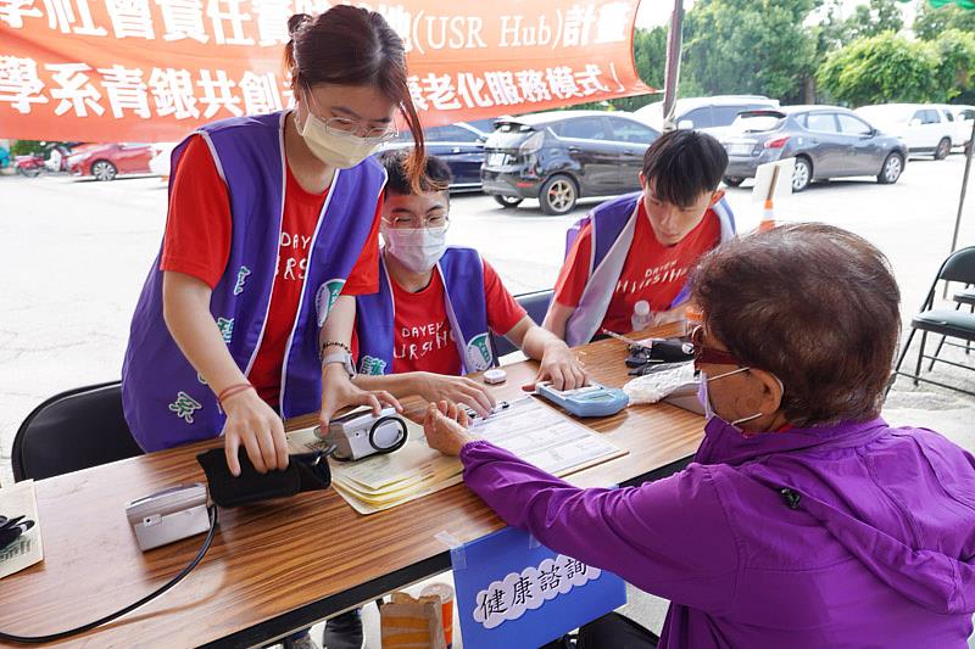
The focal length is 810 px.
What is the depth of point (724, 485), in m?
0.822
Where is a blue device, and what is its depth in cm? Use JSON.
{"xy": [586, 399], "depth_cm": 128.0}
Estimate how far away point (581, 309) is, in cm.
181.8
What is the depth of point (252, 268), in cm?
120.1
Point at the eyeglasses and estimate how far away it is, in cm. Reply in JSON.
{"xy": [354, 126], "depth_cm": 115.2}
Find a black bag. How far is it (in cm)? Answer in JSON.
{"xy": [266, 482], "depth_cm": 97.1}
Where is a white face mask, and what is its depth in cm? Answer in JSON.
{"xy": [711, 406], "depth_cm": 91.1}
